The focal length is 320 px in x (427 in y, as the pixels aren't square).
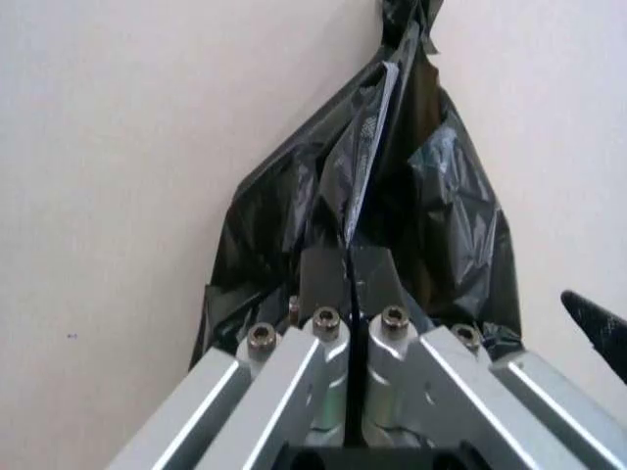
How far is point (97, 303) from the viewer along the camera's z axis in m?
0.290

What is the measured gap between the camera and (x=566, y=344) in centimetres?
56.1

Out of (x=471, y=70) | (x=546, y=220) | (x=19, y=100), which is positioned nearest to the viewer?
(x=19, y=100)

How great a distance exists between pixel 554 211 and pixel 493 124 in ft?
0.564

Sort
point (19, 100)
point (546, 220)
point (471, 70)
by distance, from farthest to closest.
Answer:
point (546, 220), point (471, 70), point (19, 100)

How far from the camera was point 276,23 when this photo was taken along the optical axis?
287mm

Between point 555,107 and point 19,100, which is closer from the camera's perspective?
point 19,100

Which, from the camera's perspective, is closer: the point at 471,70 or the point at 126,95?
the point at 126,95

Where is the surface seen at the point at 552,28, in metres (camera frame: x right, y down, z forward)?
(0.297, -0.195, 0.391)

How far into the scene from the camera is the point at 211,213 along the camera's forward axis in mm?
307

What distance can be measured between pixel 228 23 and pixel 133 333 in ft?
0.774

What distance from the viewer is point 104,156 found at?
0.266 metres

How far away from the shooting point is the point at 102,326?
0.296 m

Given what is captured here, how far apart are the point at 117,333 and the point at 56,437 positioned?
9.8 cm

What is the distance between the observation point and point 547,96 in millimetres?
415

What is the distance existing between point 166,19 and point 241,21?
6.2 centimetres

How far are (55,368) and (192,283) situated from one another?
0.440 ft

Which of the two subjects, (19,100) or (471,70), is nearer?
(19,100)

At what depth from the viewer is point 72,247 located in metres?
0.273

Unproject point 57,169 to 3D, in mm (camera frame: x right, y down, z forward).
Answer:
(-210, -42, 257)

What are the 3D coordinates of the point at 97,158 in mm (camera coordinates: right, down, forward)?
(-182, -50, 264)

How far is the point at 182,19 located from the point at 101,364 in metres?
0.252

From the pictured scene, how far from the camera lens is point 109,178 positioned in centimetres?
27.1
